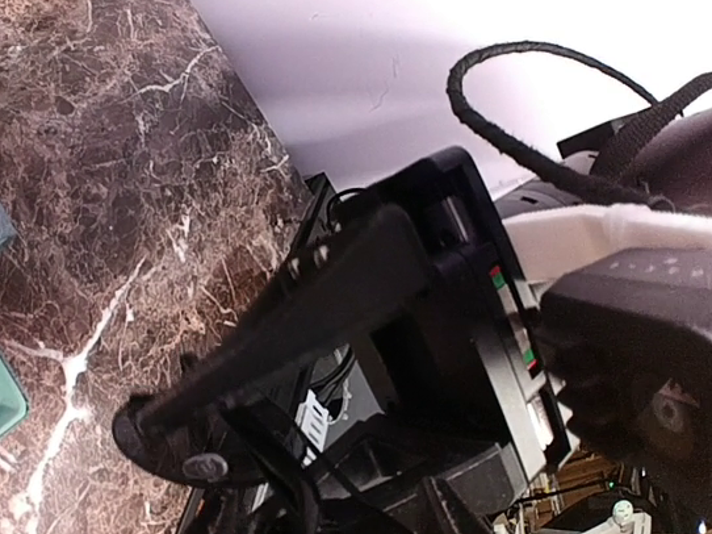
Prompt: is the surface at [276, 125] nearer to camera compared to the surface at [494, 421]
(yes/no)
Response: No

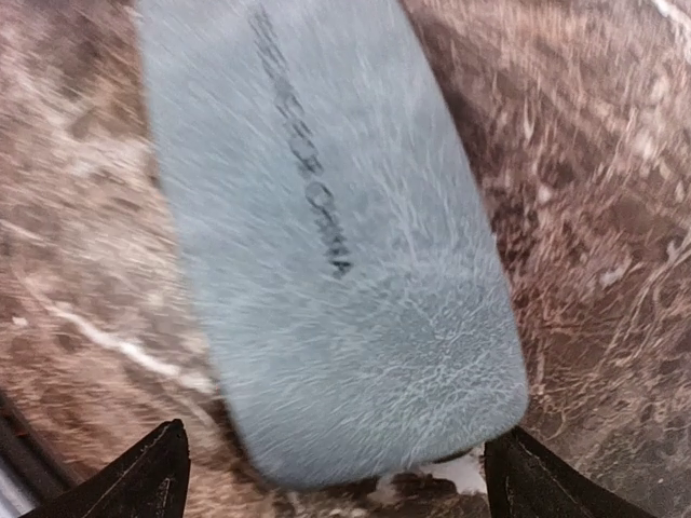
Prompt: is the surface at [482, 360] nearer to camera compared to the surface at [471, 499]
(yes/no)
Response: Yes

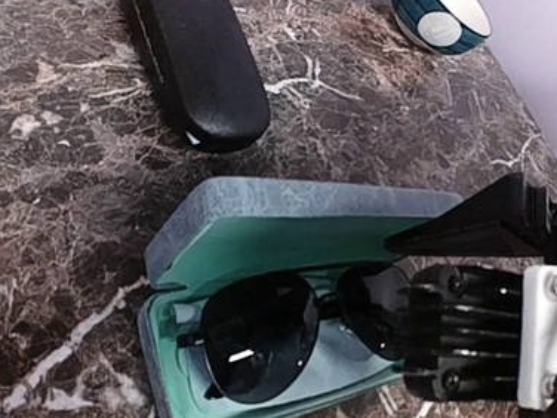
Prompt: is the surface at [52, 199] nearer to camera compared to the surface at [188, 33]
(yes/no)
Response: Yes

